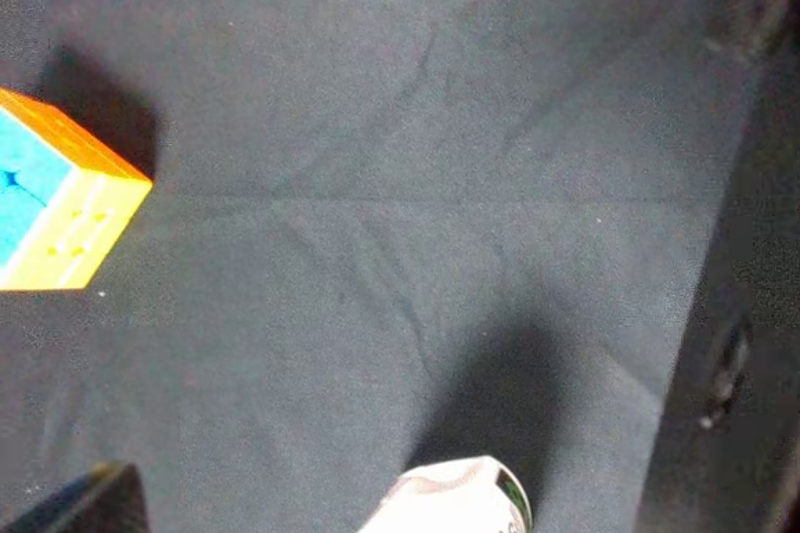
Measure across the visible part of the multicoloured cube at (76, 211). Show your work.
Physical span: about 6.8 cm
Opposite edges: (76, 122), (76, 288)
Span in the image = 288 - 122 = 166 px
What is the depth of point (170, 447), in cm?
36.3
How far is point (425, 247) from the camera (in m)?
0.342
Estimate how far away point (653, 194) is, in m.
0.329
